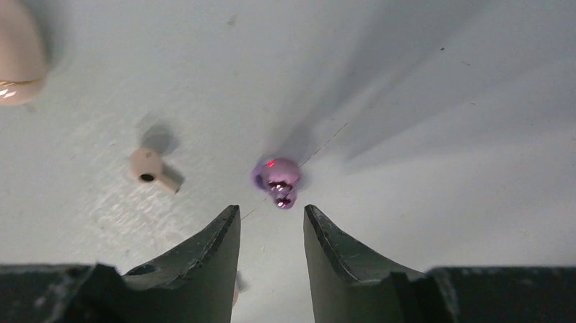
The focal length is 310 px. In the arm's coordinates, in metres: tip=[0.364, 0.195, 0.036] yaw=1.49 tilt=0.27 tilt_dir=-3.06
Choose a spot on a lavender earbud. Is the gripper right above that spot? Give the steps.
Lavender earbud: at (277, 174)
Where the gripper would land: (272, 192)
Offset right in the picture: about 0.002 m
Offset up in the picture: about 0.010 m
Picture right, in the arm's axes = (cos(yaw), sin(yaw)) = (cos(1.49), sin(1.49)) = (0.081, 0.997)
Picture up, in the arm's axes = (-sin(yaw), cos(yaw)) = (-0.997, 0.081)
Move = offset right * picture right + offset up * picture up = 0.002 * (0.081, 0.997) + 0.010 * (-0.997, 0.081) = (-0.010, 0.003) m
New position = tip + move = (0.364, 0.195) + (-0.010, 0.003) = (0.354, 0.198) m
Distance to move = sqrt((-0.010)^2 + 0.003^2) = 0.010 m
Lined up (within 0.02 m)? 0.010 < 0.02, so yes
